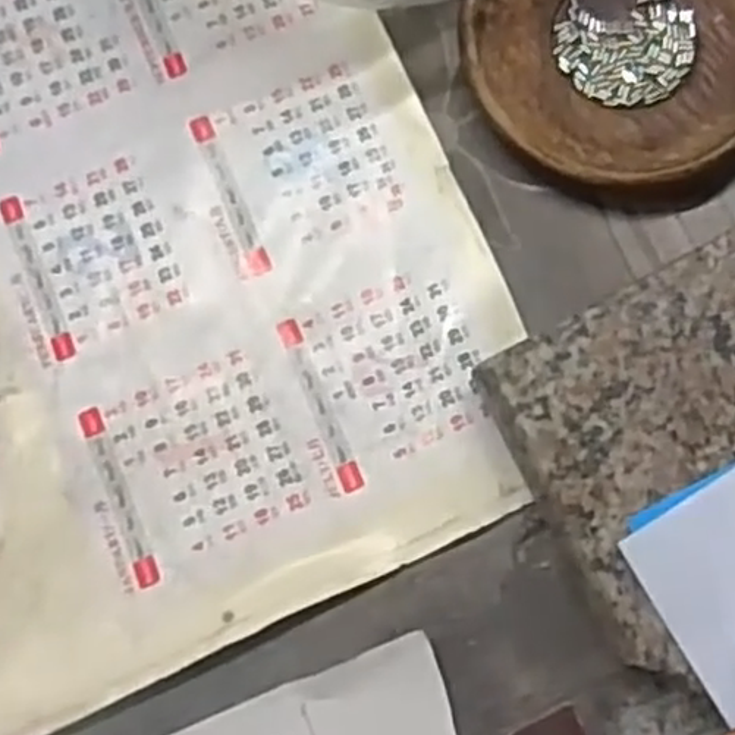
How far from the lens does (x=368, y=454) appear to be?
334mm

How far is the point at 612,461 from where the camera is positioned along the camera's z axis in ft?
0.971

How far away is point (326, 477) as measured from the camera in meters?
0.334

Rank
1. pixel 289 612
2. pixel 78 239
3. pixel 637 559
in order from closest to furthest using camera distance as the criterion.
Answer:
1. pixel 637 559
2. pixel 289 612
3. pixel 78 239

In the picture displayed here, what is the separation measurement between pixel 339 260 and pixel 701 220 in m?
0.127

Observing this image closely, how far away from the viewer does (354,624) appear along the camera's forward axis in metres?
0.326

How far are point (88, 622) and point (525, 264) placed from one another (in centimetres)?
18.2

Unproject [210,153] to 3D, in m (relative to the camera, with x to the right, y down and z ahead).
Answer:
(-0.054, -0.076, 0.360)

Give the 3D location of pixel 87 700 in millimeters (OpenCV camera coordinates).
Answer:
(-84, 102, 331)

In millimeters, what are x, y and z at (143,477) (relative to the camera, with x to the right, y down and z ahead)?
(-71, 36, 346)

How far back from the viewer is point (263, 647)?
331mm

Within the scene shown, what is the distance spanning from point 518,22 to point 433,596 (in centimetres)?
20.0

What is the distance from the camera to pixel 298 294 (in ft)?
1.138

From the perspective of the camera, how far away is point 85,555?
0.344 meters

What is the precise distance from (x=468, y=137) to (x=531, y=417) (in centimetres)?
10.7

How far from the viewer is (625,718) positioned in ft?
1.006

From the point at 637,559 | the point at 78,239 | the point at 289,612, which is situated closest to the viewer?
the point at 637,559

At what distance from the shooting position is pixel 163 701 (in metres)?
0.334

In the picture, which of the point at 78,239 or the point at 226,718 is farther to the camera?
the point at 78,239

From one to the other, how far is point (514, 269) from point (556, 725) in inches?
5.83

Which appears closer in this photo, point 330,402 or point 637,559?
point 637,559

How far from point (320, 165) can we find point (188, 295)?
0.211 ft
